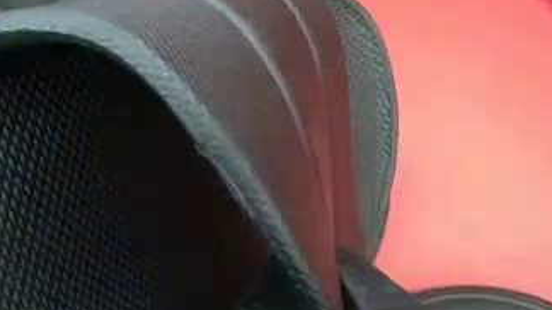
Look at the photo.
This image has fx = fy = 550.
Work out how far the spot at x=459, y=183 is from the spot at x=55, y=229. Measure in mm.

They're about 186 millimeters apart.

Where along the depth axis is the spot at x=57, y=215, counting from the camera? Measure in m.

Depth: 0.107 meters.

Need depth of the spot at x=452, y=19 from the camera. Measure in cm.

The depth is 26.1 centimeters.

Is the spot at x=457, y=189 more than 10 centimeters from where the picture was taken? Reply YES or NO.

YES

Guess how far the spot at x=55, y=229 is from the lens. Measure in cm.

The camera is 10.7 centimeters from the spot at x=55, y=229.

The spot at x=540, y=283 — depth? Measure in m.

That's 0.235 meters.

